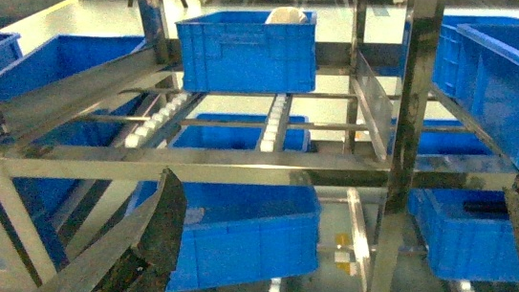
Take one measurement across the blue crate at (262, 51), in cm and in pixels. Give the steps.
Actual size ≈ 29.4 cm
Edges: (182, 51), (314, 51)
Size in pixels = 314 − 182 = 132 px
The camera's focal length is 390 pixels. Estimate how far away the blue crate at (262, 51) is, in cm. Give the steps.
Distance from the camera = focal length × actual size ÷ size in pixels = 390 × 29.4 ÷ 132 = 86.9 cm
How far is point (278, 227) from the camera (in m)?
0.83
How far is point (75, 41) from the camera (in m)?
1.28
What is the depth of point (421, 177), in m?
0.59
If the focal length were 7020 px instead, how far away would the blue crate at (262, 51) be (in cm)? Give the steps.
Distance from the camera = focal length × actual size ÷ size in pixels = 7020 × 29.4 ÷ 132 = 1563.5 cm
